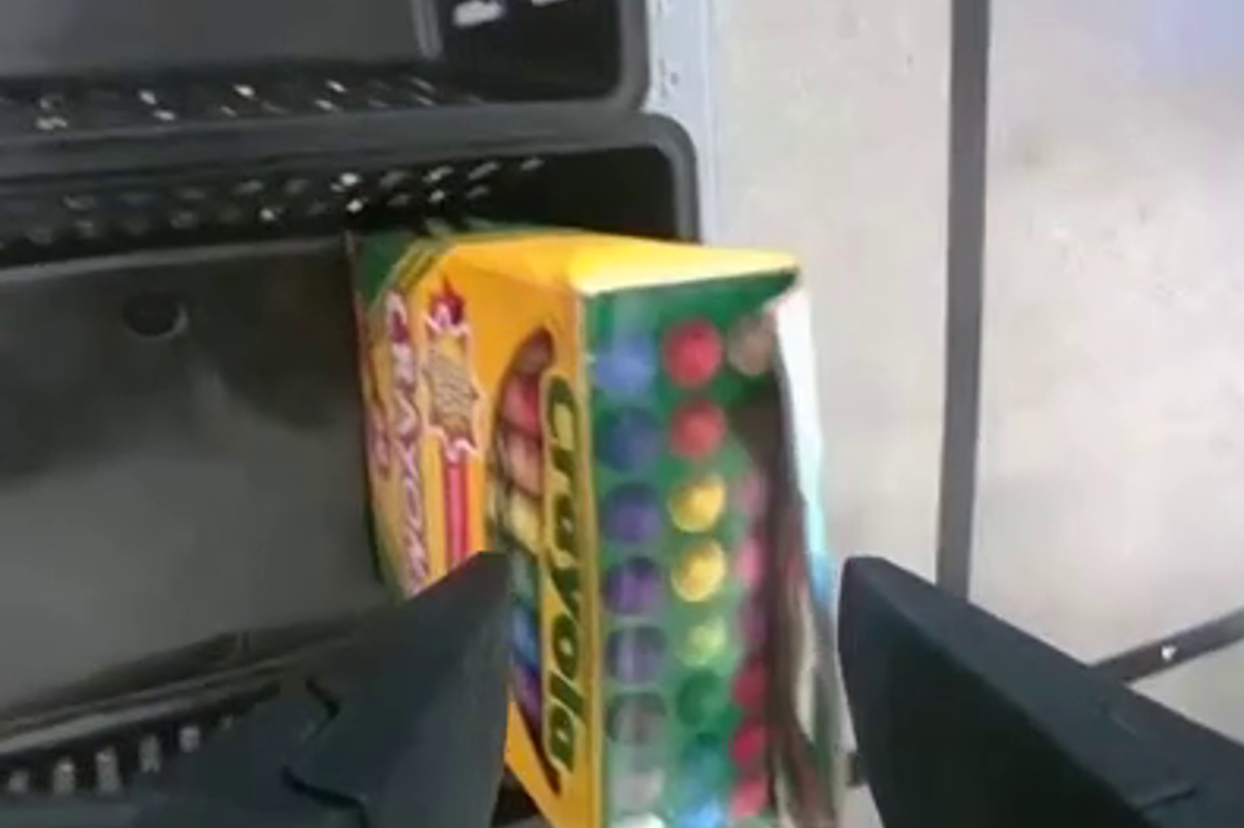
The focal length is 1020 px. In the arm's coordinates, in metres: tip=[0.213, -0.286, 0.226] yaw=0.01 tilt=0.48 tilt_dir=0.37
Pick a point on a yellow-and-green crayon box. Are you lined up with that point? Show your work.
Yellow-and-green crayon box: pixel (612, 505)
Spot straight below the gripper: (680, 582)
Gap right in the image ~ -0.007 m
Gap up in the image ~ 0.009 m
Image right, in the arm's axes = (cos(yaw), sin(yaw)) = (cos(0.01), sin(0.01)) = (1.000, 0.010)
Image up, in the arm's axes = (-sin(yaw), cos(yaw)) = (-0.010, 1.000)
Move = gap right * image right + gap up * image up = -0.007 * (1.000, 0.010) + 0.009 * (-0.010, 1.000) = (-0.007, 0.009) m
Goal = tip + move = (0.213, -0.286) + (-0.007, 0.009) = (0.206, -0.277) m
Length of the move = sqrt((-0.007)**2 + 0.009**2) = 0.011 m
Lined up (within 0.02 m)? 0.011 < 0.02, so yes
